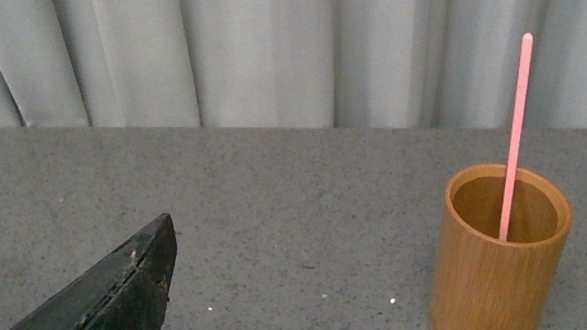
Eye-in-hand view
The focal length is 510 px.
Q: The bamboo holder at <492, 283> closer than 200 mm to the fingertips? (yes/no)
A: no
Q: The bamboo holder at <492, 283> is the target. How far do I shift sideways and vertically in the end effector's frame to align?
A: right 92 mm, then down 186 mm
